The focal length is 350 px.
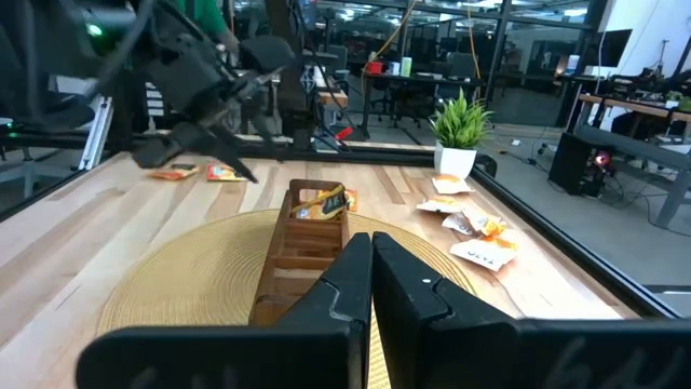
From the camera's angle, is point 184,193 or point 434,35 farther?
point 434,35

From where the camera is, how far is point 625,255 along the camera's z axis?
2065 millimetres

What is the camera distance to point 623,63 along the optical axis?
3434 mm

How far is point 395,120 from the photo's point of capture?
403.9cm

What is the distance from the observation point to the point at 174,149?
323 millimetres

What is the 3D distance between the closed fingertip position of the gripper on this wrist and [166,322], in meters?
0.25

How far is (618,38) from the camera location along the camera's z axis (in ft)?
10.95

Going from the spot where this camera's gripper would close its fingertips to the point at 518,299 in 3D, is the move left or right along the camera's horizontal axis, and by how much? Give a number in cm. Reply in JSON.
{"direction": "right", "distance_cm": 16.9}

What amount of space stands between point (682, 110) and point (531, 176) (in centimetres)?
116.0

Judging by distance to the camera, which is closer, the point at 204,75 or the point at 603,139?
the point at 204,75

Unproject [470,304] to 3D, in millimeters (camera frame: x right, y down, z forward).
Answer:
(23, 20, 64)

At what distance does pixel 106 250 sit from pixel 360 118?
3.60 metres

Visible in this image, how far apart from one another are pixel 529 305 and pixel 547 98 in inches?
174.46

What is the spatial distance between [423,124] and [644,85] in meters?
2.00

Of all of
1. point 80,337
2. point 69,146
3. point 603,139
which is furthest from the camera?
point 603,139

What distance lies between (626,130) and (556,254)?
136.92 inches

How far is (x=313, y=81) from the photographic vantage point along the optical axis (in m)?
0.67

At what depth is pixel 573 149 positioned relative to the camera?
3040 millimetres

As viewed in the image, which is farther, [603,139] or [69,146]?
[603,139]

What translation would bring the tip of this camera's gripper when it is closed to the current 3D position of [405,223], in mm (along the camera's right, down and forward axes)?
(76, 22, 392)

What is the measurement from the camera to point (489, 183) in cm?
65.1

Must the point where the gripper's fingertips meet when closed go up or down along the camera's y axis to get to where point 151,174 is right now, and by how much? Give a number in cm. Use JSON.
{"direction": "up", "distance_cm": 5.3}

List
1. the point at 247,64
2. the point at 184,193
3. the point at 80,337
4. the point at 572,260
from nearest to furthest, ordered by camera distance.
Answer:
the point at 80,337 < the point at 247,64 < the point at 572,260 < the point at 184,193

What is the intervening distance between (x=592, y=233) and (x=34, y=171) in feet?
9.14

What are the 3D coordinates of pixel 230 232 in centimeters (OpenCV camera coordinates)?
(-14.2, 4.7, 43.6)

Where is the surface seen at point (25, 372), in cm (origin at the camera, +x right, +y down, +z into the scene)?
(-21.7, 12.1, 23.7)

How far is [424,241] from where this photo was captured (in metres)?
0.45
